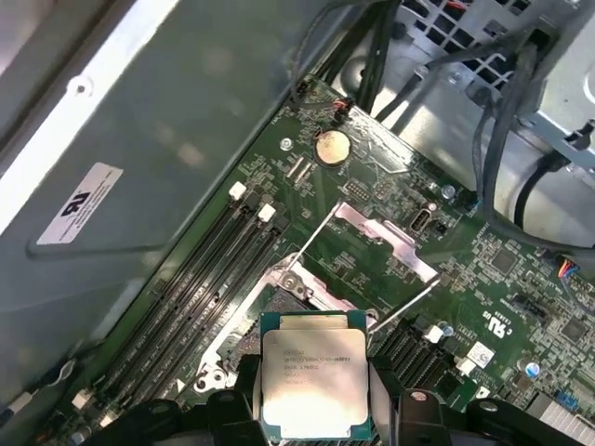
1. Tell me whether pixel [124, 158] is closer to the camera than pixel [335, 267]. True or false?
true
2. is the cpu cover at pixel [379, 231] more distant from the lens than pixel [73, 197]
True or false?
true
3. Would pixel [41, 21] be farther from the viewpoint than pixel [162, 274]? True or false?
false
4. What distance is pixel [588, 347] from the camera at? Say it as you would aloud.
twenty-two centimetres
